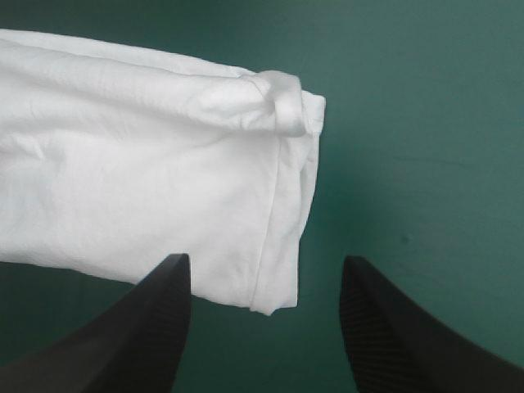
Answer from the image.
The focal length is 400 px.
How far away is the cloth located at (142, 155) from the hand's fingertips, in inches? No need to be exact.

6

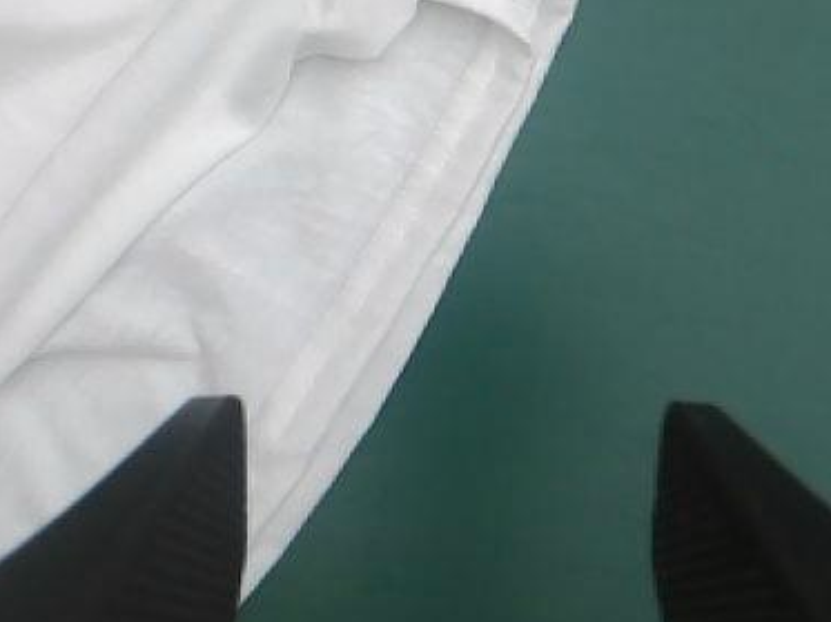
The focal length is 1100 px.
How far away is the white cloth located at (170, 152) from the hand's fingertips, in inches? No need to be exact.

8

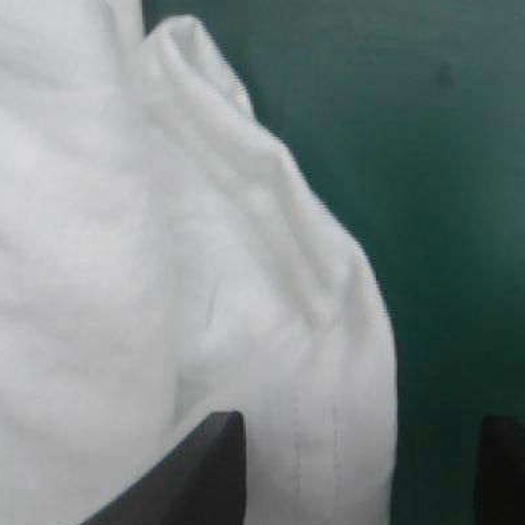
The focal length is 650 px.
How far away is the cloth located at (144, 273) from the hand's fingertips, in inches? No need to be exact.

2

